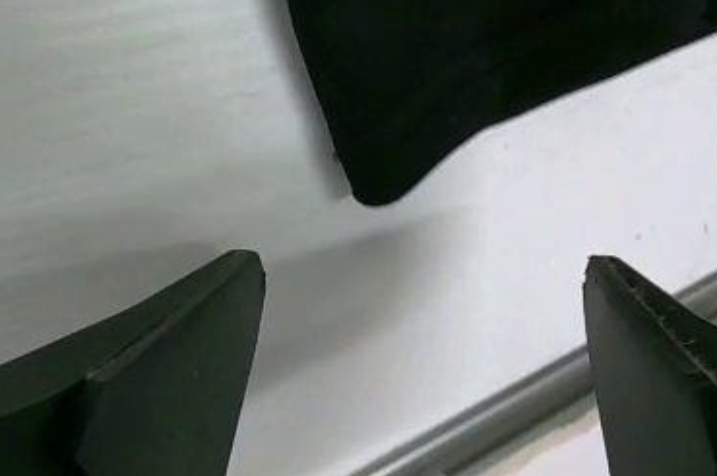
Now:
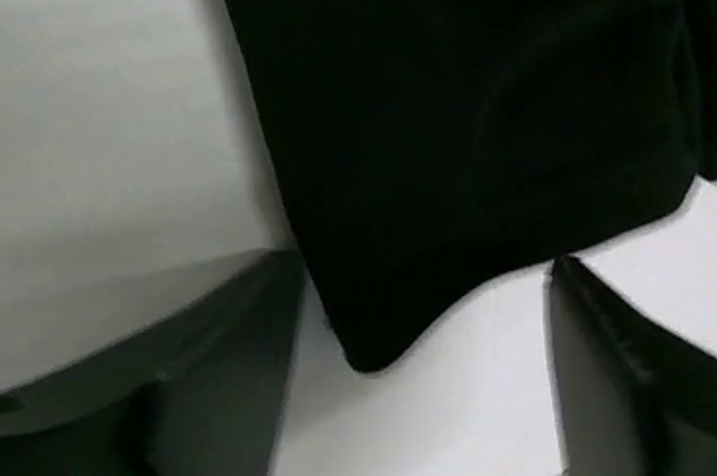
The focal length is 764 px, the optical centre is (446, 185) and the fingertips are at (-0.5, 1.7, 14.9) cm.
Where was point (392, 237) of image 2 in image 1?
[400, 74]
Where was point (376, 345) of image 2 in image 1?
[382, 178]
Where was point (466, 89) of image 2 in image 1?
out of view
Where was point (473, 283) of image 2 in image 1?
[479, 126]
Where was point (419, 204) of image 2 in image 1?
[427, 41]
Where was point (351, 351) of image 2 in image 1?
[358, 184]
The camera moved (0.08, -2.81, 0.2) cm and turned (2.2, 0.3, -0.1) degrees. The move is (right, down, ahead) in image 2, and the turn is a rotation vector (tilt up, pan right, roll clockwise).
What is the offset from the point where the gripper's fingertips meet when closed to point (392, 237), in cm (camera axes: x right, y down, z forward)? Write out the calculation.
In image 1: (400, 74)
Lens distortion: small
Corrected for the turn = (400, 74) rotated by (-2.2, -0.3, 0.1) degrees = (396, 104)
Disparity in y = 104 − 237 = -133 px
Pixels from centre = 104 − 185 = -81 px
Depth = (focal length × move down − pixels from centre × move ahead) ÷ disparity = (764 × (-2.81) − (-81) × 0.2) ÷ (-133) = (-2146.84 − (-16.2)) ÷ (-133) = -2130.64 ÷ (-133) = 16.0 cm
Right of the camera = (x − centre x) × depth ÷ focal length = (392 − 446) × 16.0 ÷ 764 = -1.1 cm
Down from the camera = (y − centre y) × depth ÷ focal length = (237 − 185) × 16.0 ÷ 764 = 1.1 cm
From the fingertips = (right, down, depth) − fingertips = (-1.1, 1.1, 16.0) − (-0.5, 1.7, 14.9) = (-0.6, -0.6, 1.1) cm
Between the fingers? maybe
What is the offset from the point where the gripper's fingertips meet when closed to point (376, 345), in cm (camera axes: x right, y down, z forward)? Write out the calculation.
In image 1: (382, 178)
Lens distortion: small
Corrected for the turn = (382, 178) rotated by (-2.2, -0.3, 0.1) degrees = (378, 207)
Disparity in y = 207 − 345 = -138 px
Pixels from centre = 207 − 185 = 22 px
Depth = (focal length × move down − pixels from centre × move ahead) ÷ disparity = (764 × (-2.81) − 22 × 0.2) ÷ (-138) = (-2146.84 − 4.4) ÷ (-138) = -2151.24 ÷ (-138) = 15.6 cm
Right of the camera = (x − centre x) × depth ÷ focal length = (376 − 446) × 15.6 ÷ 764 = -1.4 cm
Down from the camera = (y − centre y) × depth ÷ focal length = (345 − 185) × 15.6 ÷ 764 = 3.3 cm
From the fingertips = (right, down, depth) − fingertips = (-1.4, 3.3, 15.6) − (-0.5, 1.7, 14.9) = (-0.9, 1.6, 0.7) cm
Between the fingers? maybe
